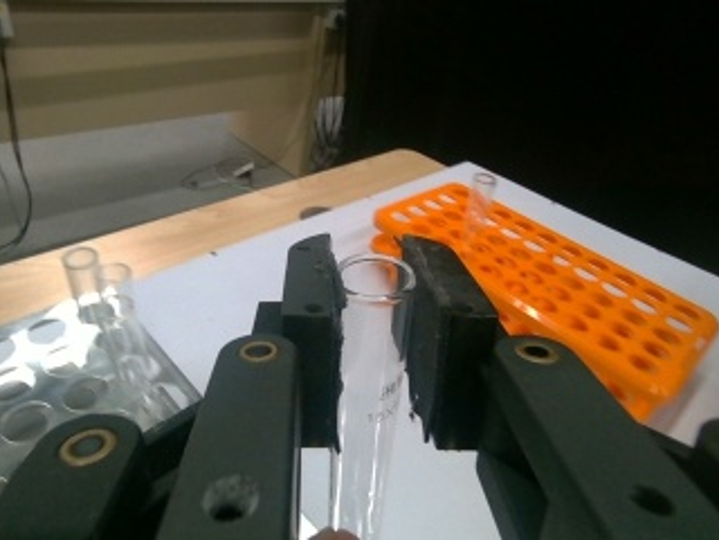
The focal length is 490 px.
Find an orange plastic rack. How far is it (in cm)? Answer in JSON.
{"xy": [569, 298], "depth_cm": 35.0}
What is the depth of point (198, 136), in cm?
234.2
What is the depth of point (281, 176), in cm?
204.9
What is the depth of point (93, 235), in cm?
159.3
